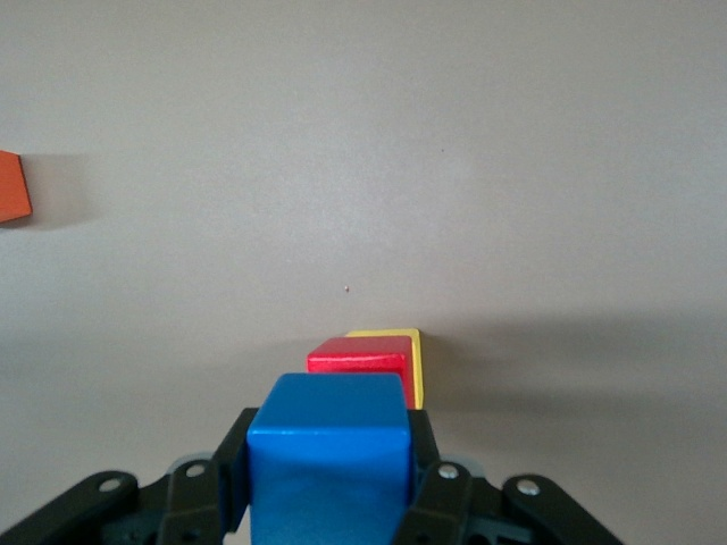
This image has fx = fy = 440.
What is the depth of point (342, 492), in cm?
12.5
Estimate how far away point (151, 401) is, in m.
0.334
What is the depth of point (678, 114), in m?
0.272
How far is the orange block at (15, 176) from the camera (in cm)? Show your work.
True span ≈ 5.0 cm
Opposite edges: (15, 154), (15, 218)
Apparent span = 218 − 154 = 64 px
Depth = focal length × true span / apparent span = 440 × 5.0 / 64 = 34.4 cm
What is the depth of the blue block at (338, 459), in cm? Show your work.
True span ≈ 4.5 cm
Opposite edges: (249, 459), (409, 459)
Apparent span = 409 − 249 = 160 px
Depth = focal length × true span / apparent span = 440 × 4.5 / 160 = 12.4 cm
